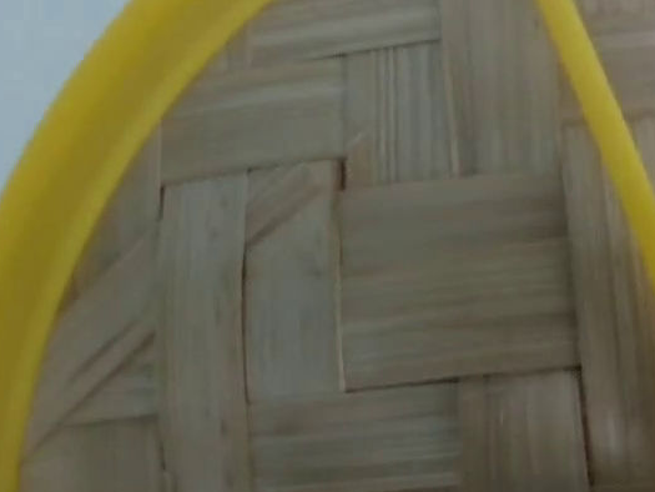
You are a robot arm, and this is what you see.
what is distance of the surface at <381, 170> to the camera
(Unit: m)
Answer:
approx. 0.146 meters
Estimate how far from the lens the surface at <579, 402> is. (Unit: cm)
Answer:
approx. 13.4 centimeters
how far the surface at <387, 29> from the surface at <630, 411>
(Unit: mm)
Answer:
approx. 59 millimeters
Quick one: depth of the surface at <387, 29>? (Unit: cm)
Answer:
approx. 15.0 centimeters
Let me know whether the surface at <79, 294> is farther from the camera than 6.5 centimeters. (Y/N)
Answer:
Y
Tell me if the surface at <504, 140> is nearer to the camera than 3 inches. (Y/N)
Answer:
N
